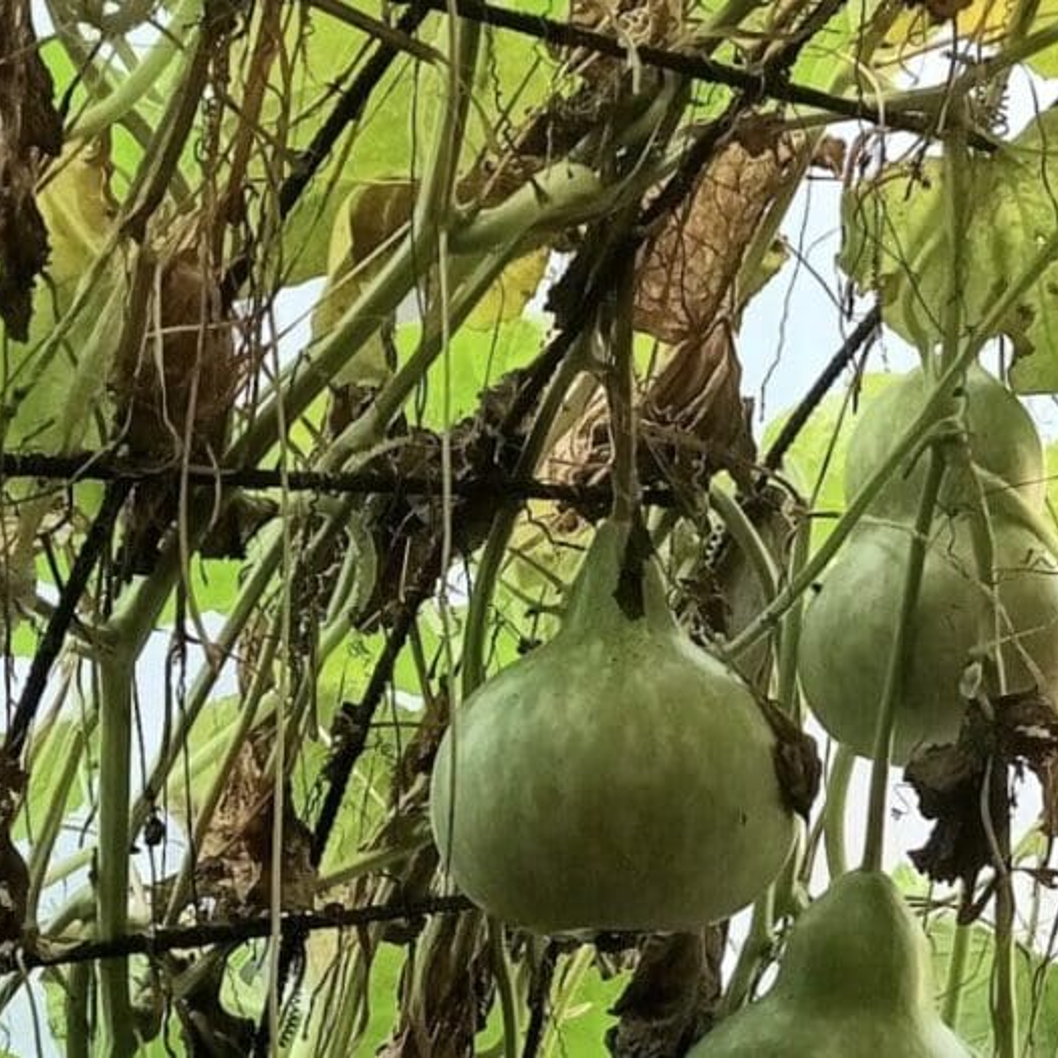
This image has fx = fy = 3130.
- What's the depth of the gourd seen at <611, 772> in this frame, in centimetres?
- Approximately 84.7 cm.
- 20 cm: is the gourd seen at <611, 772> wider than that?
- no
